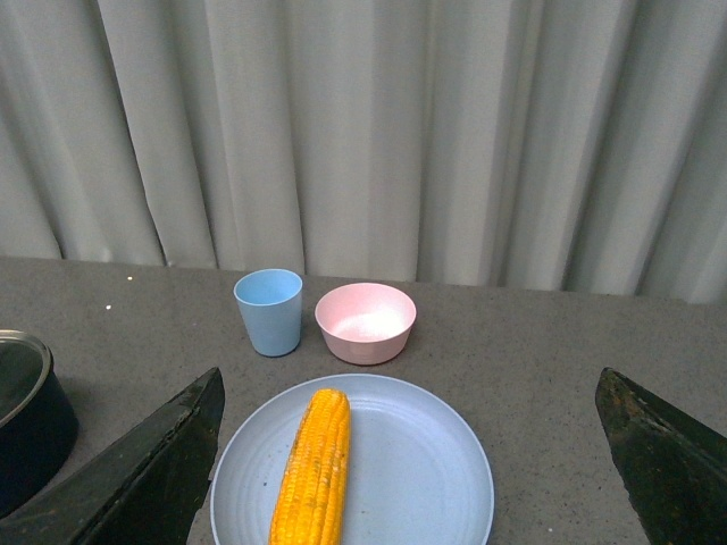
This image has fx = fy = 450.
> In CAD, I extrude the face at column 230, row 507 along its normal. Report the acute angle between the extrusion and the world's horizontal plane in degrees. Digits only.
51
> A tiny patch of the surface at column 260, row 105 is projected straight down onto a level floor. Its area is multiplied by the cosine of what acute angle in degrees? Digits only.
88
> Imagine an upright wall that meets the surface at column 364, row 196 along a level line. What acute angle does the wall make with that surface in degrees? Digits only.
3
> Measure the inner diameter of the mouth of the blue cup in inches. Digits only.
3
